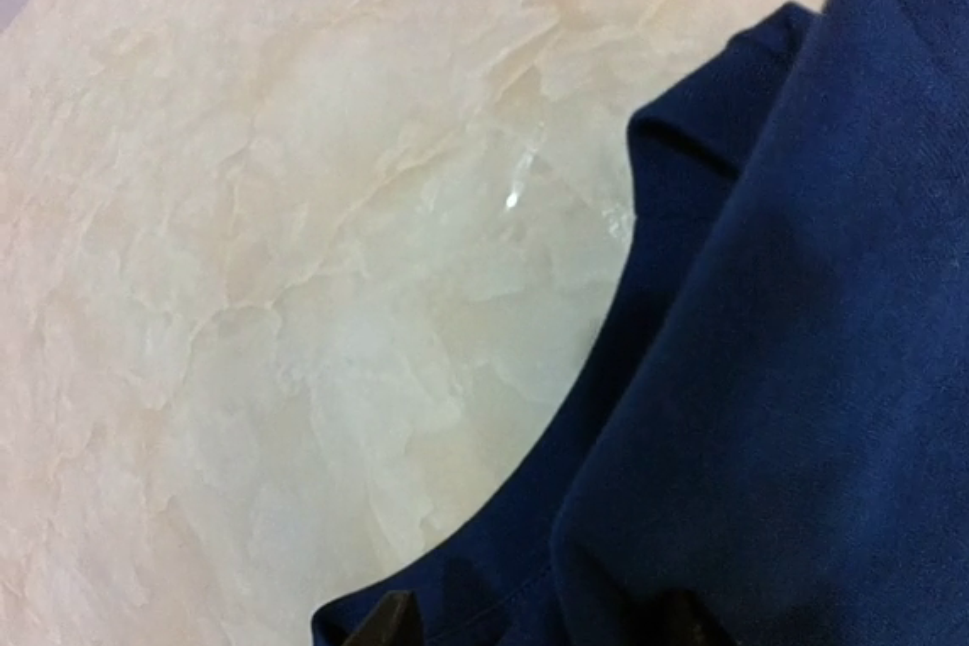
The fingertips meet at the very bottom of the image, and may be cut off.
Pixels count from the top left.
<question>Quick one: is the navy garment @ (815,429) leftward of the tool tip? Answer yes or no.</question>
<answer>No</answer>
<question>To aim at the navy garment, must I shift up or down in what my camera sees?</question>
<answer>Up</answer>
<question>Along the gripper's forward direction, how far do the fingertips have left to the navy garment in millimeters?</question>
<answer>19mm</answer>
